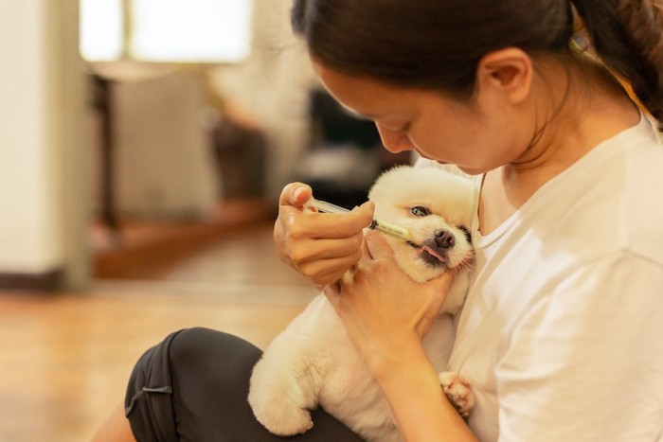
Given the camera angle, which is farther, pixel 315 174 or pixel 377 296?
pixel 315 174

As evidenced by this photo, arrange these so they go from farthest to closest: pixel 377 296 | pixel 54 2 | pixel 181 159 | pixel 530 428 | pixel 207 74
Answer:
pixel 207 74
pixel 181 159
pixel 54 2
pixel 377 296
pixel 530 428

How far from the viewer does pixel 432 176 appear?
1033 mm

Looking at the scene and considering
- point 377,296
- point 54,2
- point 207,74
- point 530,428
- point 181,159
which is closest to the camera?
point 530,428

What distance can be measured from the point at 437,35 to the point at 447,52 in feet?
0.06

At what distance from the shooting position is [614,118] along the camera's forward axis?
2.63 feet

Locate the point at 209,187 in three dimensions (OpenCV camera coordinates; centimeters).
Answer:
(-76, -21, 508)

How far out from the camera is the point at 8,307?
282 centimetres

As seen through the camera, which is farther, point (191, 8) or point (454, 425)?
point (191, 8)

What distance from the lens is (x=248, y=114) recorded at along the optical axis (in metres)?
6.20

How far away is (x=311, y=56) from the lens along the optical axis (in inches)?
30.9

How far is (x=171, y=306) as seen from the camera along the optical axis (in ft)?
9.62

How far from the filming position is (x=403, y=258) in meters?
0.99

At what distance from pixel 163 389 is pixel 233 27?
5.45m

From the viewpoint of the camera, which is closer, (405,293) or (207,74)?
(405,293)

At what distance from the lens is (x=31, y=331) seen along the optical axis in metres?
2.54

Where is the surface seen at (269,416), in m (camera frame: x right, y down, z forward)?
(-0.08, 0.24, 0.99)

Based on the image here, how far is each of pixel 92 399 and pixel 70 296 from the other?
1.15m

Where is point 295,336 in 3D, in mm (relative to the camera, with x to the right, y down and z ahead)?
(-46, 147, 1034)

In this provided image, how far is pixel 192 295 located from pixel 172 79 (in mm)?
2146

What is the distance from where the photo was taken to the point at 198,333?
1.17 metres

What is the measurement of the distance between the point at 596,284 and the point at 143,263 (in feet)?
10.6

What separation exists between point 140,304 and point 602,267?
2.47 m
